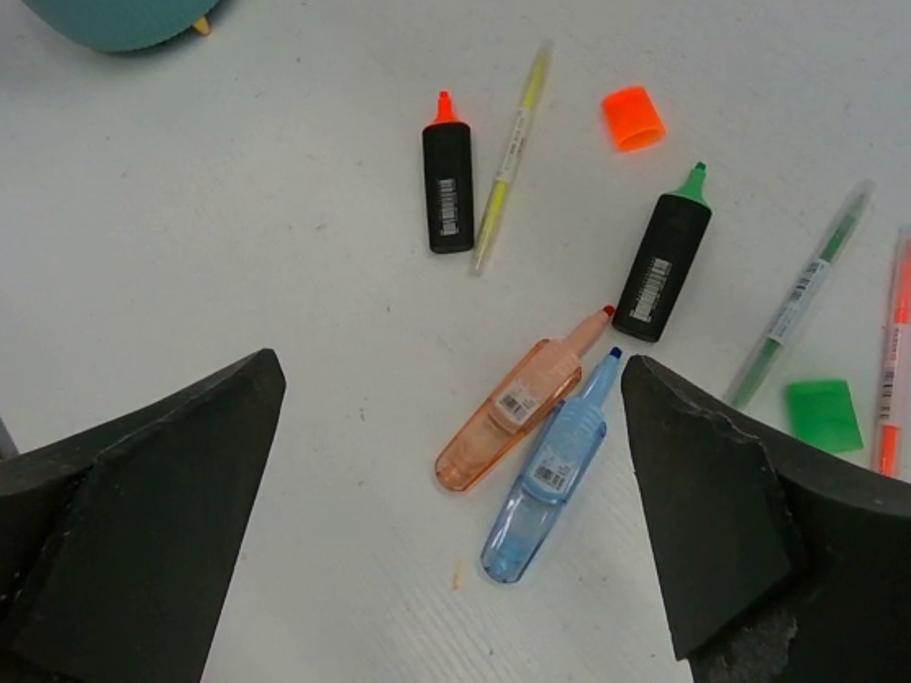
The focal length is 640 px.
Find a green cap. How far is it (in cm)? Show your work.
Position in the image: (821, 413)
Opposite edges: (791, 425), (854, 409)
Size in the image = sqrt((854 - 791)^2 + (425 - 409)^2) = 65 px
Real size ≈ 2.7 cm
Distance = focal length * real size / size in the image = 640 * 2.7 / 65 = 26.6 cm
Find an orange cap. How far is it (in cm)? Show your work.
Position in the image: (633, 118)
Opposite edges: (621, 90), (644, 148)
Size in the image = sqrt((644 - 621)^2 + (148 - 90)^2) = 62 px
Real size ≈ 3.5 cm
Distance = focal length * real size / size in the image = 640 * 3.5 / 62 = 36.1 cm
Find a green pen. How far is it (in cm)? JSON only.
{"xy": [803, 295], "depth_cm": 30.7}
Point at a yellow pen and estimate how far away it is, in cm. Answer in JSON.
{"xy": [508, 167], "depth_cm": 35.1}
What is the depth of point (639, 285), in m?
0.311
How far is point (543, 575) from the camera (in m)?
0.283
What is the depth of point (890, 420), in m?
0.276
